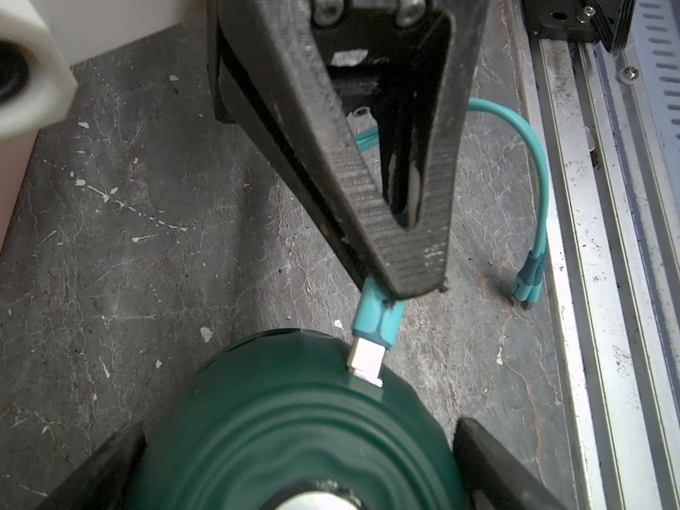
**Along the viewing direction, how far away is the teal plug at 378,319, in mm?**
79

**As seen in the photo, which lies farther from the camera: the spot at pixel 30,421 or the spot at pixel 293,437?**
spot at pixel 30,421

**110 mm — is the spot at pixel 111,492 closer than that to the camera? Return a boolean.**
True

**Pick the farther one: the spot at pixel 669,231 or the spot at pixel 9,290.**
spot at pixel 669,231

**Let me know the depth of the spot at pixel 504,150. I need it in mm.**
239

